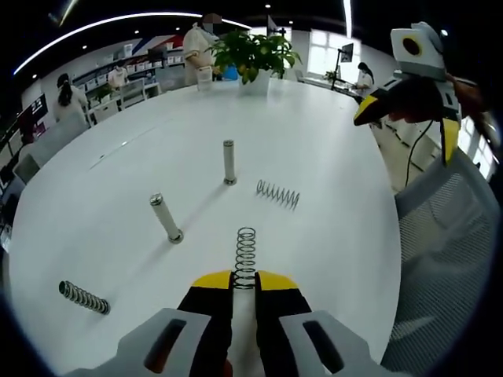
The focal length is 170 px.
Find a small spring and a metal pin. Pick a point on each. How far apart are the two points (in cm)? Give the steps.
Small spring: pixel (284, 195), depth ~ 20.0 cm
Metal pin: pixel (175, 235), depth ~ 14.7 cm
Offset in the image plane ~ 12.0 cm
Depth offset = 20.0 - 14.7 = 5.3 cm
Distance = sqrt(offset in the image plane**2 + depth offset**2) = sqrt(12.0**2 + 5.3**2) = 13.1 cm
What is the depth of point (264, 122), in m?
0.38
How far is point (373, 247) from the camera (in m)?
0.15
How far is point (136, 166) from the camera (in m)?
0.25
